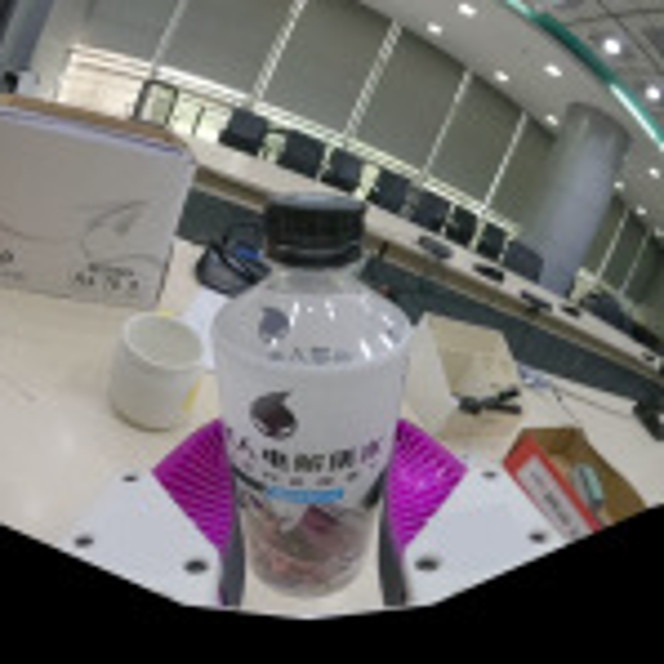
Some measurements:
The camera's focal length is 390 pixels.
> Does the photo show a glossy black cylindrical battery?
No
> Find a white box and give the pixel.
(64, 211)
